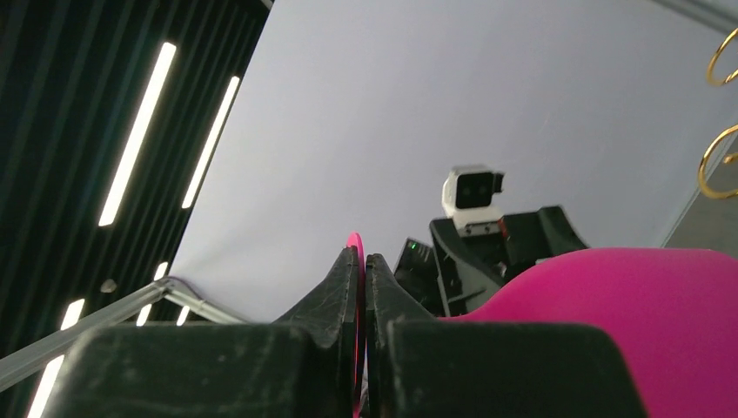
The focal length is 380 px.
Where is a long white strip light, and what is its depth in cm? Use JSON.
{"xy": [167, 51], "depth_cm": 202.0}
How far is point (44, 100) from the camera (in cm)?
153.8
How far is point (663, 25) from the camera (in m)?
0.747
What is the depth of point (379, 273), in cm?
10.8
